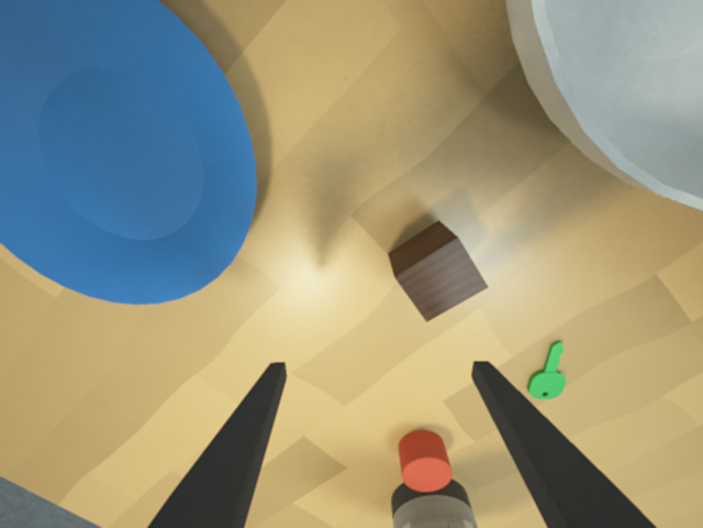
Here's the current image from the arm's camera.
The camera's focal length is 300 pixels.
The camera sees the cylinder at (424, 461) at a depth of 20.1 cm.
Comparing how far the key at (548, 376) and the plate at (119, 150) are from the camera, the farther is the key.
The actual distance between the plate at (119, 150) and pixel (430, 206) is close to 16.2 cm.
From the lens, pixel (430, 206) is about 16.1 cm away.
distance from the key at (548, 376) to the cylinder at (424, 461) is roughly 10.0 cm
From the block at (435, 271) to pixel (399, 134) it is 7.0 cm.
